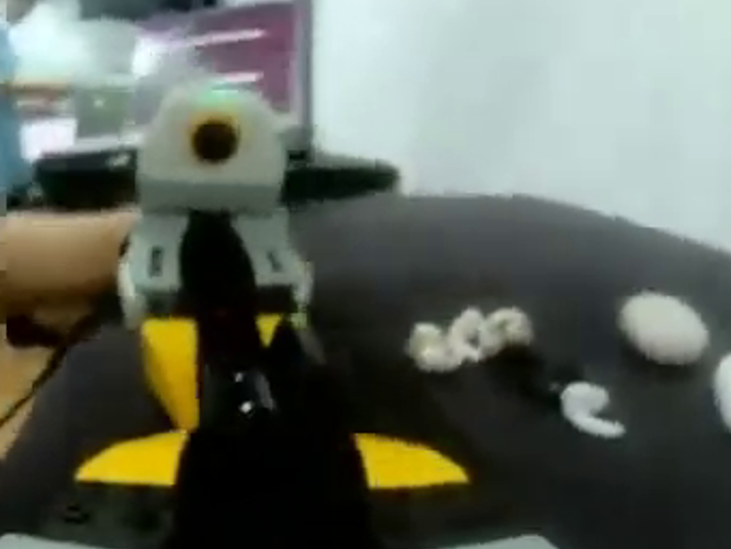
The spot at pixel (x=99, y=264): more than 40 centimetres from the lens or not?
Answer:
no
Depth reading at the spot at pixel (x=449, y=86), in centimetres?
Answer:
106.8 centimetres
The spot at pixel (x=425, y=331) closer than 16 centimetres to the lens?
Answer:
no
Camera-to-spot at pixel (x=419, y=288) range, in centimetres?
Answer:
33.4 centimetres
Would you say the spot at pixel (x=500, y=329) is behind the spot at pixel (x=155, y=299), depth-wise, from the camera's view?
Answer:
yes
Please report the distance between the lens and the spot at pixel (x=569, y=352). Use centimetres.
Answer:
23.5 centimetres
